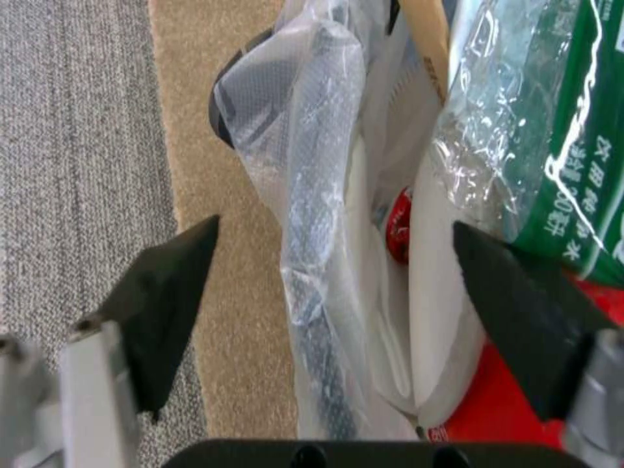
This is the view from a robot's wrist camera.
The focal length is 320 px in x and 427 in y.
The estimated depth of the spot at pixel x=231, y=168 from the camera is 373 mm.
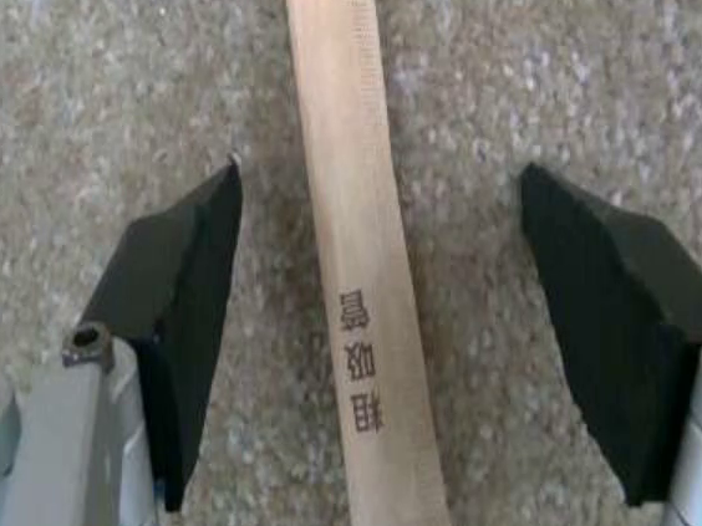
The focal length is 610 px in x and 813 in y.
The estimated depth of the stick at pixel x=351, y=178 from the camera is 125 mm.
